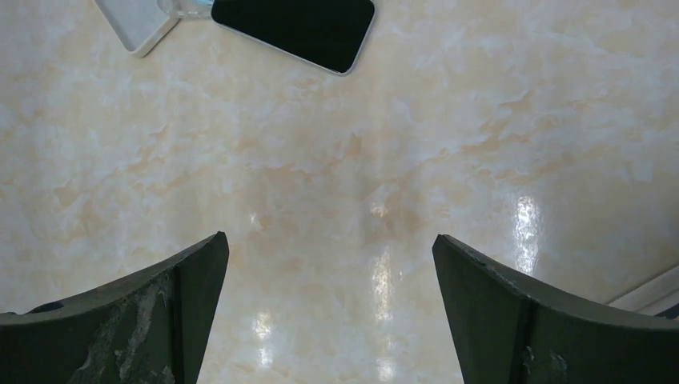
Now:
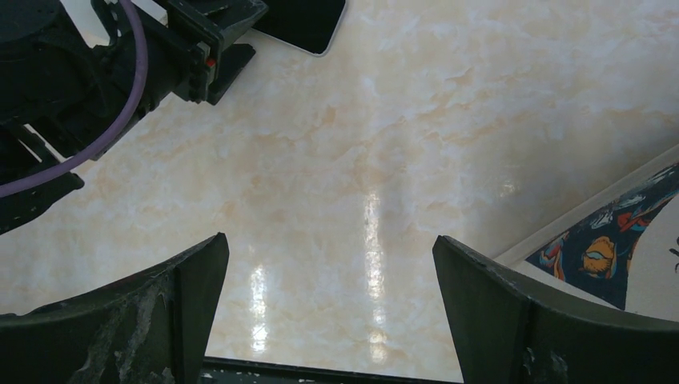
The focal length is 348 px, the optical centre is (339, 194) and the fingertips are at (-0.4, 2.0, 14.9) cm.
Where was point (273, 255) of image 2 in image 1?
[286, 311]
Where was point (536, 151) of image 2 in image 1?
[617, 195]
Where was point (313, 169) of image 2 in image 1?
[334, 210]
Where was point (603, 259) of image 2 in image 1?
out of view
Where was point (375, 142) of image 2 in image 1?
[410, 179]
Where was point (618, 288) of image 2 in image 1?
out of view
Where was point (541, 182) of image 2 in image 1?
[624, 234]
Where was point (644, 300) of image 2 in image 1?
out of view
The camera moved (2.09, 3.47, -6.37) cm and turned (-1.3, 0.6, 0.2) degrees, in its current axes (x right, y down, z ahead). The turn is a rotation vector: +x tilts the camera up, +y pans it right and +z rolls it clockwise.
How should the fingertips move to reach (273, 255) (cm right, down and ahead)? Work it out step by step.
Match in image 1: (286, 311)
Lens distortion: small
Corrected for the turn = (286, 311) rotated by (1.3, -0.6, -0.2) degrees = (283, 303)
Parallax in y = 303 - 255 = 48 px
Pixels from centre = 303 - 194 = 109 px
Depth = (focal length * move down - pixels from centre * move ahead) / parallax = (348 * 3.47 - 109 * (-6.37)) / 48 = (1207.56 - (-694.33)) / 48 = 1901.89 / 48 = 39.6 cm
Right of the camera = (x - centre x) * depth / focal length = (273 - 339) * 39.6 / 348 = -7.5 cm
Down from the camera = (y - centre y) * depth / focal length = (255 - 194) * 39.6 / 348 = 6.9 cm
From the fingertips = (right, down, depth) - fingertips = (-7.5, 6.9, 39.6) - (-0.4, 2.0, 14.9) = (-7.1, 4.9, 24.7) cm
Would closing now pinch that exact spot? no
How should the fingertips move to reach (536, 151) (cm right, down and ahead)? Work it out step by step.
Match in image 1: (617, 195)
Lens distortion: small
Corrected for the turn = (617, 195) rotated by (1.3, -0.6, -0.2) degrees = (611, 186)
Parallax in x = 611 - 536 = 75 px
Pixels from centre = 611 - 339 = 272 px
Depth = (focal length * move right - pixels from centre * move ahead) / parallax = (348 * 2.09 - 272 * (-6.37)) / 75 = (727.32 - (-1732.64)) / 75 = 2459.96 / 75 = 32.8 cm
Right of the camera ~ 18.8 cm
Down from the camera ~ -4.1 cm
From the fingertips = (right, down, depth) - fingertips = (18.8, -4.1, 32.8) - (-0.4, 2.0, 14.9) = (19.2, -6.1, 17.9) cm
Would closing now pinch that exact spot? no
